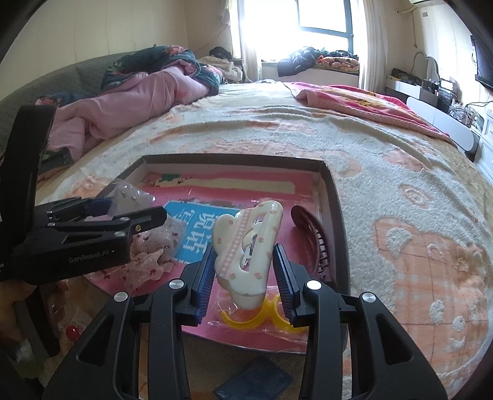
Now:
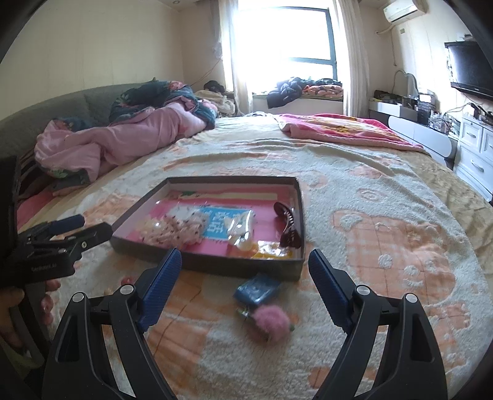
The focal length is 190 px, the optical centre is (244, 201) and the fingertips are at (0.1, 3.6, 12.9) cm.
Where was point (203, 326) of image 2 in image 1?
out of view
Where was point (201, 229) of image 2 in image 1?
[169, 250]
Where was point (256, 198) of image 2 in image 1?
[264, 188]
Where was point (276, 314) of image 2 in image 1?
out of view
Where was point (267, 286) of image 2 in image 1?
[271, 387]
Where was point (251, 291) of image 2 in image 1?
[241, 397]
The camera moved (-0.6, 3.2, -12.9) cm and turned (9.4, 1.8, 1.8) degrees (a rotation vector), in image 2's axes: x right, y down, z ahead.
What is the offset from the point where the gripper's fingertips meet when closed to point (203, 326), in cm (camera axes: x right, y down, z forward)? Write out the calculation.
In image 1: out of view, so can't triangulate
Estimated depth ~ 15.6 cm
Right of the camera ~ -4.1 cm
Down from the camera ~ 12.4 cm
Offset = (right, down, depth) - fingertips = (-4.1, 12.4, 15.6) - (0.1, 3.6, 12.9) = (-4.2, 8.8, 2.7) cm
Between the fingers? no
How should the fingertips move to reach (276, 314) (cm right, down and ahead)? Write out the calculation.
In image 1: out of view, so can't triangulate
Estimated depth ~ 14.1 cm
Right of the camera ~ 2.7 cm
Down from the camera ~ 9.7 cm
Offset = (right, down, depth) - fingertips = (2.7, 9.7, 14.1) - (0.1, 3.6, 12.9) = (2.6, 6.1, 1.2) cm
Between the fingers? no
